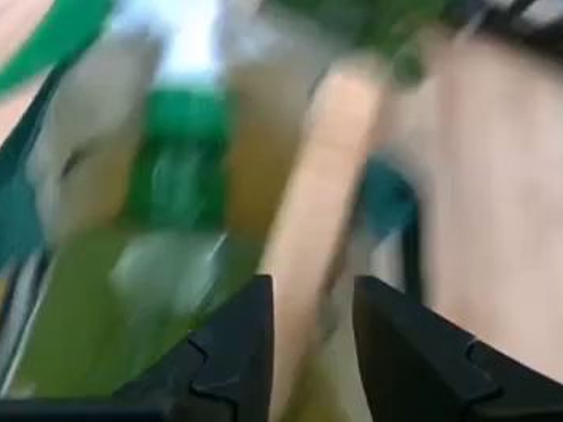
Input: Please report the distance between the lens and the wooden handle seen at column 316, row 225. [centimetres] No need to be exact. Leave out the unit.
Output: 13
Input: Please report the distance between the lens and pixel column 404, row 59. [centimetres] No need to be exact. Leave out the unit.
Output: 30
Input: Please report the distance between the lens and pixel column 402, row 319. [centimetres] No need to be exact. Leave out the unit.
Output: 8
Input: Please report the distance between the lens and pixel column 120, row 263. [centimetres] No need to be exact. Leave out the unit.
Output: 14
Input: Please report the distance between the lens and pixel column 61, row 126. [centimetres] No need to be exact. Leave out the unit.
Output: 15
